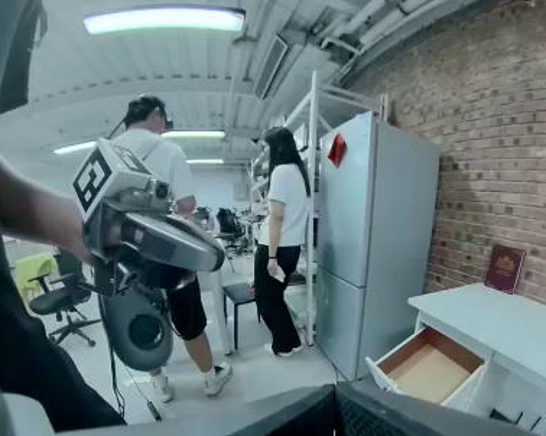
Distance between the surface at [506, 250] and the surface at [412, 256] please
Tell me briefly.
About 20.0 inches apart.
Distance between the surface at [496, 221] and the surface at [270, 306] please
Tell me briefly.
About 54.7 inches apart.
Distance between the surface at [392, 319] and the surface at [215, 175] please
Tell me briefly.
About 180.6 inches apart.
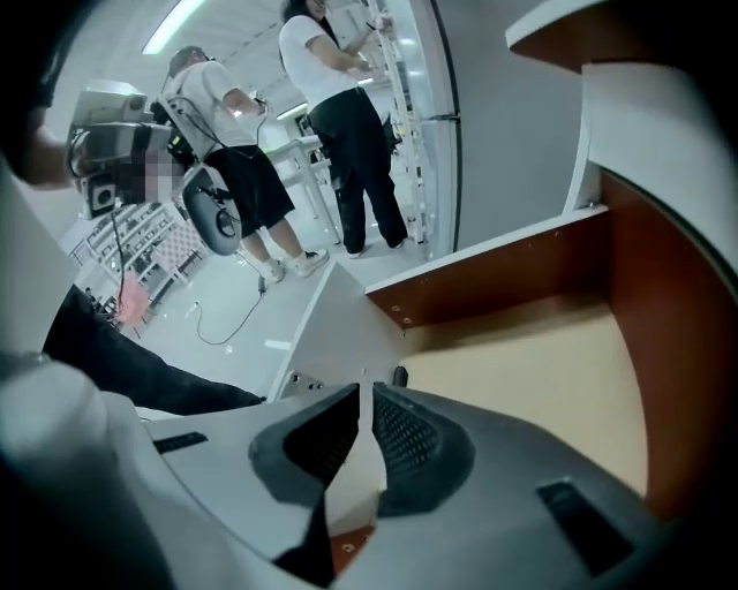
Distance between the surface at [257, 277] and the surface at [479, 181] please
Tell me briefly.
About 61.4 inches apart.
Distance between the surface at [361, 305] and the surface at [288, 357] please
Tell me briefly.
About 4.2 inches apart.
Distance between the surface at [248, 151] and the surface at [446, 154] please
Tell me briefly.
About 32.5 inches apart.
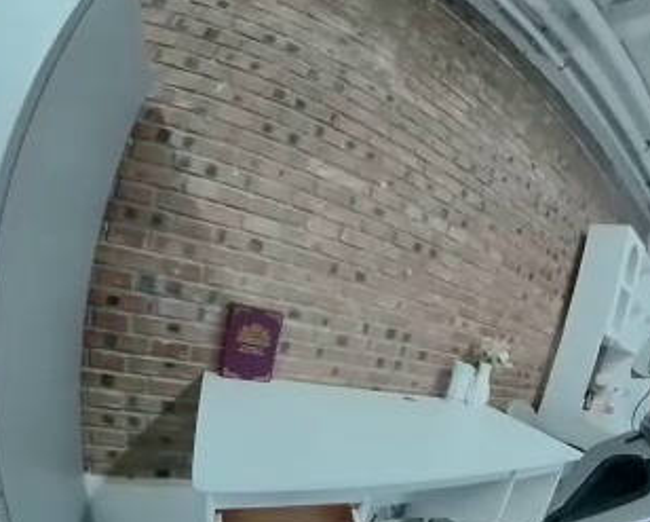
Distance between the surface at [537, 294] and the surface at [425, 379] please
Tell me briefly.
About 32.6 inches apart.
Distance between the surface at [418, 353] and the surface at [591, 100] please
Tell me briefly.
About 69.6 inches apart.
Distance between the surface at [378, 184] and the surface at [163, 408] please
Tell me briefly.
About 39.9 inches apart.
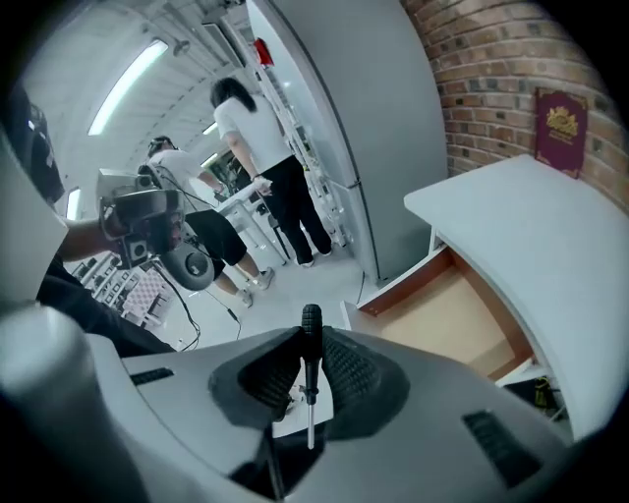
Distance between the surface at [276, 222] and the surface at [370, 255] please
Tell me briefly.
About 35.5 inches apart.
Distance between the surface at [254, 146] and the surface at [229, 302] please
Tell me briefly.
About 56.4 inches apart.
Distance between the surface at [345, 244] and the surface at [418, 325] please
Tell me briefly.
About 41.0 inches apart.
